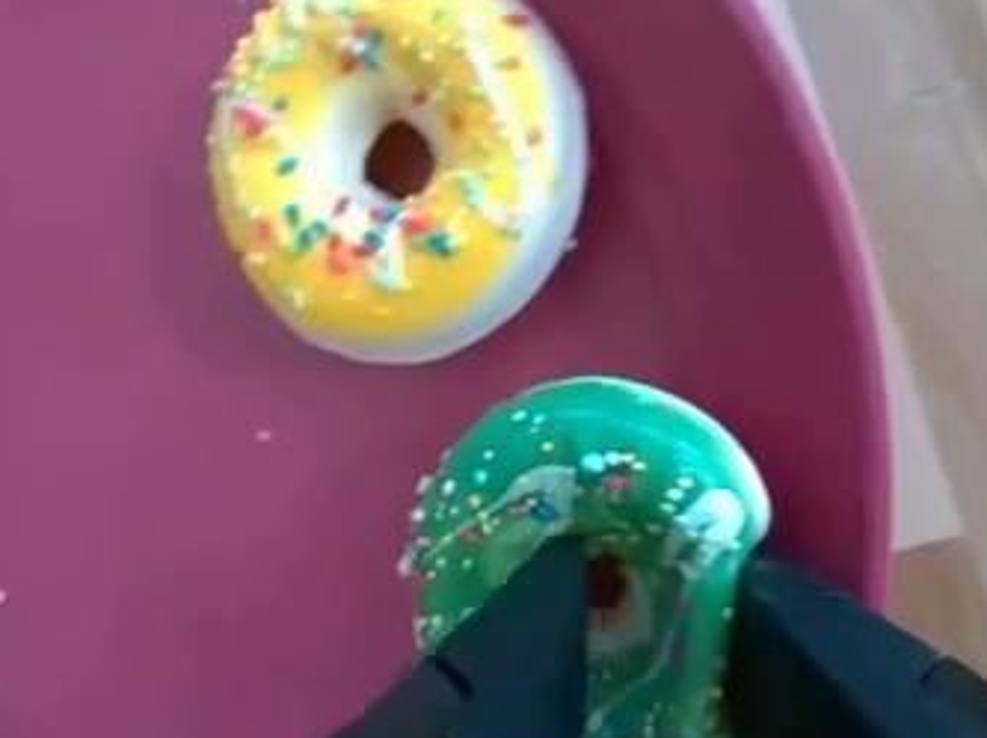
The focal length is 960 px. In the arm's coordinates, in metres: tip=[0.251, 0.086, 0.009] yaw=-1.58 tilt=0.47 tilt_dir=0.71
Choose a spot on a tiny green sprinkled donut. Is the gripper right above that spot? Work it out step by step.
Tiny green sprinkled donut: at (597, 543)
Spot straight below the gripper: (656, 574)
Offset right in the image ≈ -0.003 m
Offset up in the image ≈ 0.005 m
Image right, in the arm's axes = (cos(yaw), sin(yaw)) = (cos(-1.58), sin(-1.58)) = (-0.009, -1.000)
Image up, in the arm's axes = (-sin(yaw), cos(yaw)) = (1.000, -0.009)
Move = offset right · image right + offset up · image up = -0.003 · (-0.009, -1.000) + 0.005 · (1.000, -0.009) = (0.005, 0.003) m
New position = tip + move = (0.251, 0.086) + (0.005, 0.003) = (0.256, 0.089) m
Distance to move = √(0.005² + 0.003²) = 0.006 m
Lined up (within 0.02 m)? 0.006 < 0.02, so yes
